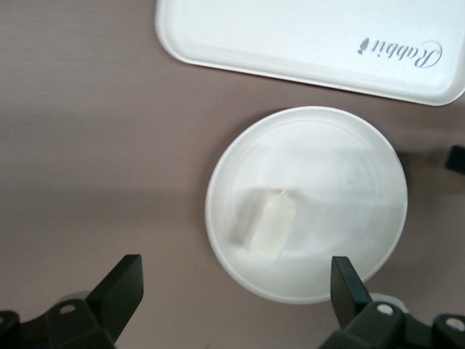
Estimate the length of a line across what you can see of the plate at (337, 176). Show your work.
Real span ~ 19.9 cm
Edges: (214, 251), (397, 157)
Span in pixels = sqrt((397 - 214)**2 + (251 - 157)**2) = 206 px
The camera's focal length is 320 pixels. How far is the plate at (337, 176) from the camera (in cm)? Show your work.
Depth = focal length * real span / span in pixels = 320 * 19.9 / 206 = 30.9 cm
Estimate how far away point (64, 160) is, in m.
0.301
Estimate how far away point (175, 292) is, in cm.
33.5
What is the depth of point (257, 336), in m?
0.354
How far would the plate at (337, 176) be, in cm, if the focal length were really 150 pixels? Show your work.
Depth = focal length * real span / span in pixels = 150 * 19.9 / 206 = 14.5 cm
